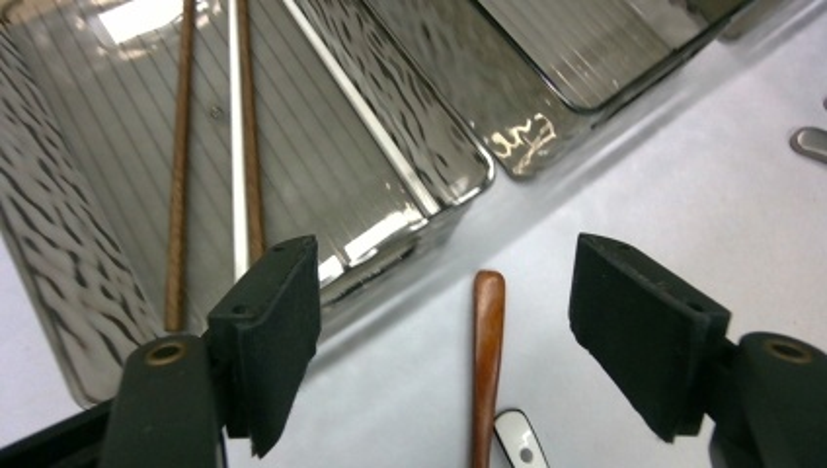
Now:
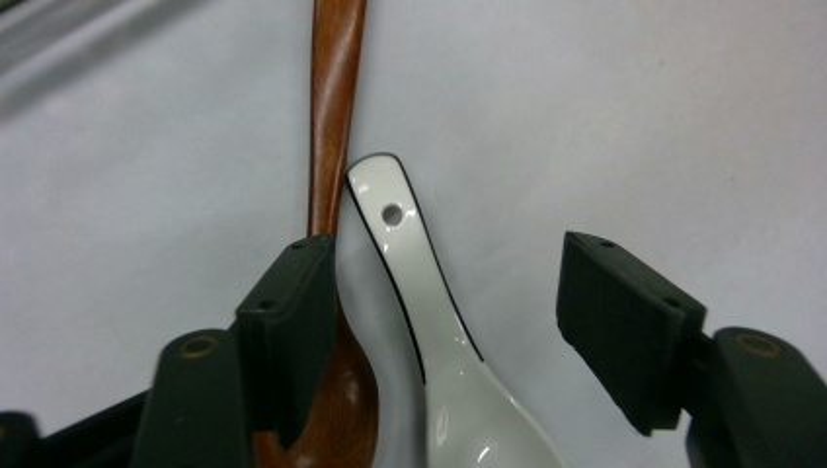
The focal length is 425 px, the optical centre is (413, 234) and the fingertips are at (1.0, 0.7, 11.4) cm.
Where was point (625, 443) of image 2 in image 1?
out of view
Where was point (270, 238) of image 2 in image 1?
out of view
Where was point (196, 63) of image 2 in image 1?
[401, 351]
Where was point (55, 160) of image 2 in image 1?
[318, 415]
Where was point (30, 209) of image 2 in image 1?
[301, 447]
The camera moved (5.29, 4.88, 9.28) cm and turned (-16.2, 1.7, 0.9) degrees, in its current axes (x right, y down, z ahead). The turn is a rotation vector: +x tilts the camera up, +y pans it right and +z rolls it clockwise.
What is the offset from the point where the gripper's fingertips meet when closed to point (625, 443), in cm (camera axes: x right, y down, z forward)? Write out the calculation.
Same point in image 1: out of view, so can't triangulate
Estimated depth ≈ 14.2 cm
Right of the camera ≈ 7.2 cm
Down from the camera ≈ 7.1 cm
From the fingertips = (right, down, depth) - fingertips = (7.2, 7.1, 14.2) - (1.0, 0.7, 11.4) = (6.2, 6.4, 2.8) cm
Would the fingertips close on that exact spot? no
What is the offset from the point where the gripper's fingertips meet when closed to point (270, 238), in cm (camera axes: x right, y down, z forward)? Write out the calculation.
Same point in image 1: out of view, so can't triangulate
Estimated depth ≈ 12.8 cm
Right of the camera = (x - centre x) · depth / focal length = (270 - 413) · 12.8 / 425 = -4.3 cm
Down from the camera = (y - centre y) · depth / focal length = (238 - 234) · 12.8 / 425 = 0.1 cm
From the fingertips = (right, down, depth) - fingertips = (-4.3, 0.1, 12.8) - (1.0, 0.7, 11.4) = (-5.3, -0.6, 1.4) cm
Would the fingertips close on that exact spot? no
